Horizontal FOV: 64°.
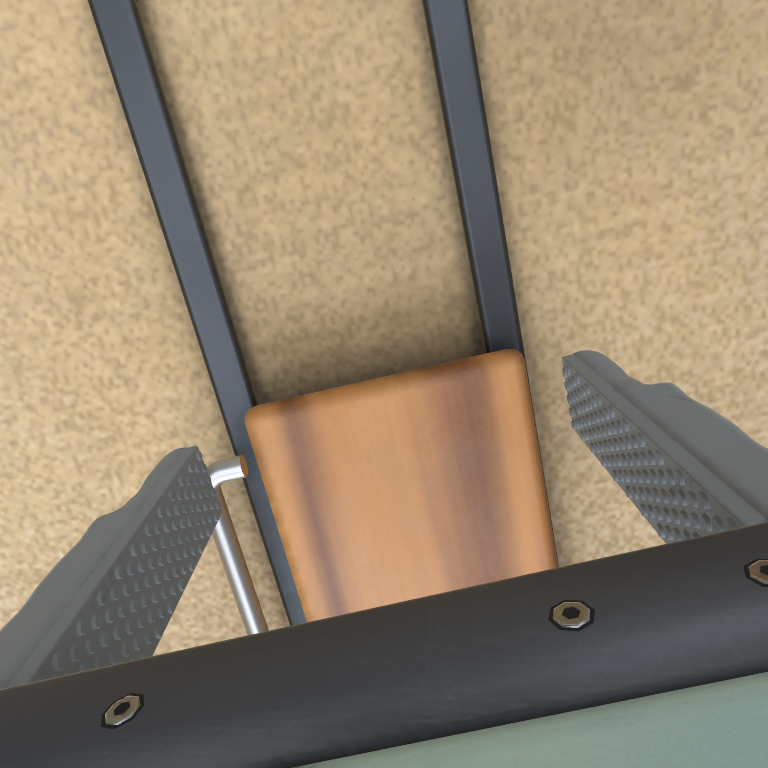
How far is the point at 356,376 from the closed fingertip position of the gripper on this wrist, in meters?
0.116

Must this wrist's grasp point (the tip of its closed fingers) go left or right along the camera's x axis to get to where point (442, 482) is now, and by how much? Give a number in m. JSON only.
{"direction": "right", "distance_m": 0.027}

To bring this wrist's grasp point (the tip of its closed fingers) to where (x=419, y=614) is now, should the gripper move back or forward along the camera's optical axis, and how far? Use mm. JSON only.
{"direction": "back", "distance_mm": 114}

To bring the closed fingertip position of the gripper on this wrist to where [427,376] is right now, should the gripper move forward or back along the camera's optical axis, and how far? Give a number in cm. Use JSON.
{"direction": "forward", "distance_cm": 8.5}

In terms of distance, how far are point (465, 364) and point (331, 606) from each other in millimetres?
137

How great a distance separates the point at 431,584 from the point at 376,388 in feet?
0.341

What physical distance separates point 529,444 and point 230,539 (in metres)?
0.141

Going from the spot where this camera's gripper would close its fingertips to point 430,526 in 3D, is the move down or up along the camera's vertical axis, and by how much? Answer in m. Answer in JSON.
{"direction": "down", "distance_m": 0.052}

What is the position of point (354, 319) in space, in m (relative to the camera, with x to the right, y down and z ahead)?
(-0.014, -0.031, 0.290)

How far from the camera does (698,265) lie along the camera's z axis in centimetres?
28.9

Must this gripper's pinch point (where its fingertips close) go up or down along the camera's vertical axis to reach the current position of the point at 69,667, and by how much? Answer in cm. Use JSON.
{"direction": "down", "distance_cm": 3.3}

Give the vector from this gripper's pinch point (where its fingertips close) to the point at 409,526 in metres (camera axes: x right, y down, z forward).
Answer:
(0.012, 0.051, 0.104)

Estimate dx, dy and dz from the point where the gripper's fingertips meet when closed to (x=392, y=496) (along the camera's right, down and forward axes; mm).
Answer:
(4, 36, 99)

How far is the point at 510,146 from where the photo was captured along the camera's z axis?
0.270m

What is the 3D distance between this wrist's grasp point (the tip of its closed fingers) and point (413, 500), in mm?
108

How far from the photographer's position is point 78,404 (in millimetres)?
297

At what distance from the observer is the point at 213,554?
12.75 inches

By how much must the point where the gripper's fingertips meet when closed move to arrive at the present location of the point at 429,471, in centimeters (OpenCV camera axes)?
(2.1, 2.4, 9.6)

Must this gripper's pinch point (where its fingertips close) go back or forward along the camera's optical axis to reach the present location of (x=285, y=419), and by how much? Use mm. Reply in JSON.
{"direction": "forward", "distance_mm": 87}

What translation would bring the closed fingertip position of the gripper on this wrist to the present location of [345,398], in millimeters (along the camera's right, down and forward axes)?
(-17, -10, 86)
